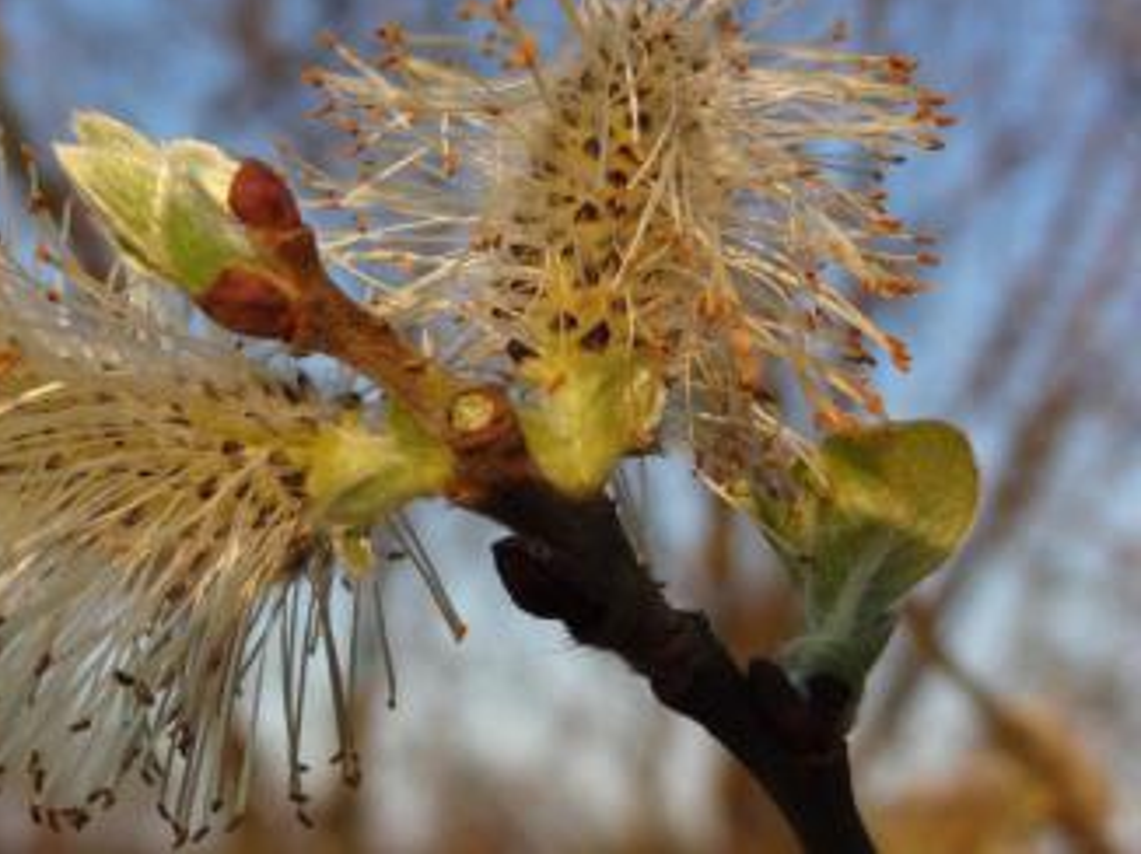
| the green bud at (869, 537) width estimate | 0.8 centimeters |
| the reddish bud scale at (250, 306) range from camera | 12.2 centimeters |
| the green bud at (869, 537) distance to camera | 12.5 centimeters |
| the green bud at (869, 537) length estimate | 1.2 centimeters |
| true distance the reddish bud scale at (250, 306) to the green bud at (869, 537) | 2.9 centimeters |
